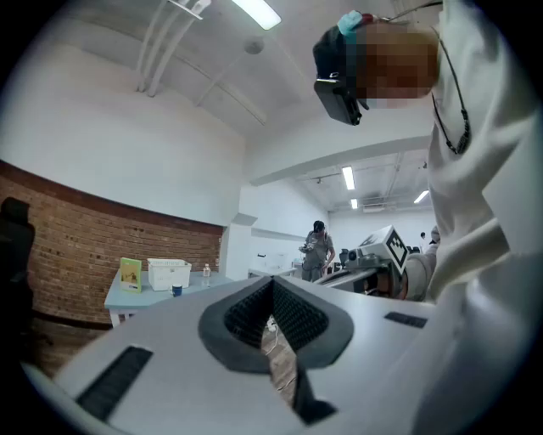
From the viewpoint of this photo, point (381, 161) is 261cm away.
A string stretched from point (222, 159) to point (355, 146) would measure 187cm.
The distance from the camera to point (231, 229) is 188cm.
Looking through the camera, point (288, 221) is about 330cm away.
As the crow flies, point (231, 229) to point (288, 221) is 177cm.
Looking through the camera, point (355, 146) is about 116cm away.
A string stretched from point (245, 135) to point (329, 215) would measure 552cm.
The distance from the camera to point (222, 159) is 188cm.
